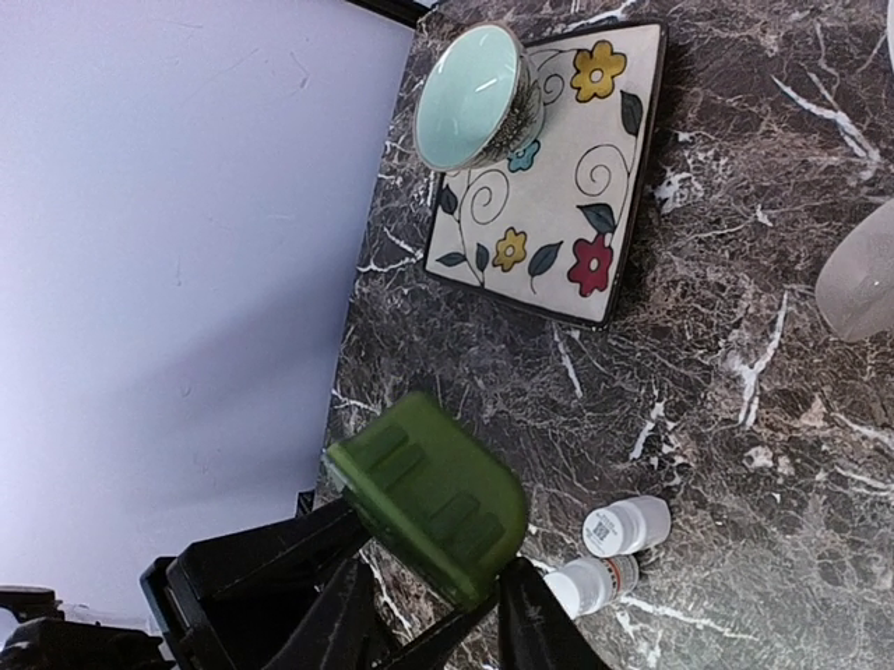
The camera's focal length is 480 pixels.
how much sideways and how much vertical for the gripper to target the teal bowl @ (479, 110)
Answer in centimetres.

Right by 3.4 centimeters, up by 9.7 centimeters

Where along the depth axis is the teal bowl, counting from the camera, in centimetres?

Around 34.2 centimeters

